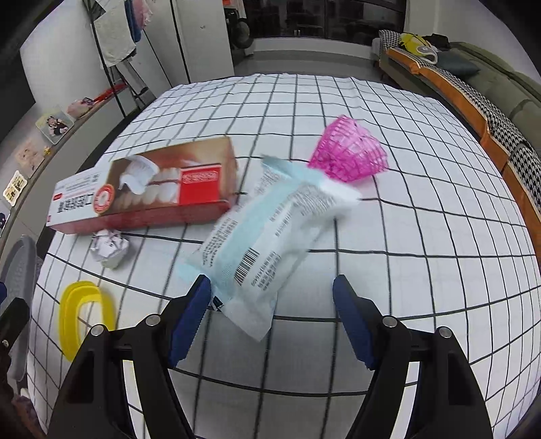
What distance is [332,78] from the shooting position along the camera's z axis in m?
0.336

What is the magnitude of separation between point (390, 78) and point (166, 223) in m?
2.262

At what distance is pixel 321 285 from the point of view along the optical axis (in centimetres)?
12.5

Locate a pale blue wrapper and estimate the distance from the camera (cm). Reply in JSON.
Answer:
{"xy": [264, 233], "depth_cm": 11.2}

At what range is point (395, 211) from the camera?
0.151 m

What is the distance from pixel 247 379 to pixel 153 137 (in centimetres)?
31.3

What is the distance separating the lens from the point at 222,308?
0.109m

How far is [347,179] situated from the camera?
0.156m

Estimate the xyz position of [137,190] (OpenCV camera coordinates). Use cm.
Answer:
(-9.4, -2.8, 12.1)

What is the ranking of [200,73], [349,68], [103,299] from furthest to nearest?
1. [349,68]
2. [200,73]
3. [103,299]

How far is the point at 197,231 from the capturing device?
0.155 m

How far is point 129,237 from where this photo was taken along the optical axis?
0.157 meters

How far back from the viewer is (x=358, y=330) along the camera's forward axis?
7.5 cm

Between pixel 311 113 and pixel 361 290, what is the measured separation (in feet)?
0.749

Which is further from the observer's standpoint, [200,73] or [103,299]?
[200,73]

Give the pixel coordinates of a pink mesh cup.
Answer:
(350, 155)

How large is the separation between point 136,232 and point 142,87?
5.425ft

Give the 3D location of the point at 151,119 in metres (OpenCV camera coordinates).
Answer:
(-0.217, -0.201, 0.289)
